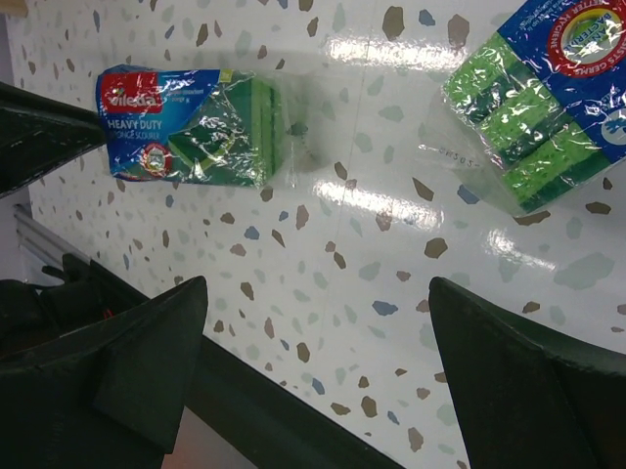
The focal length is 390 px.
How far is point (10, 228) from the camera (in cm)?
67.7
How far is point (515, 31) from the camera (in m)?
0.14
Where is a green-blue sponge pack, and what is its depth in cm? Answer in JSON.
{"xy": [540, 92], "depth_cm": 13.5}
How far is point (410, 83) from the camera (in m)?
0.23
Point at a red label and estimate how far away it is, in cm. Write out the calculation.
Pixel: (133, 93)
Endpoints: (132, 73), (132, 112)
Span in pixels = 112 − 73 = 39 px
True span ≈ 2.5 cm
Distance from the camera = focal length × true span / span in pixels = 390 × 2.5 / 39 = 25.0 cm
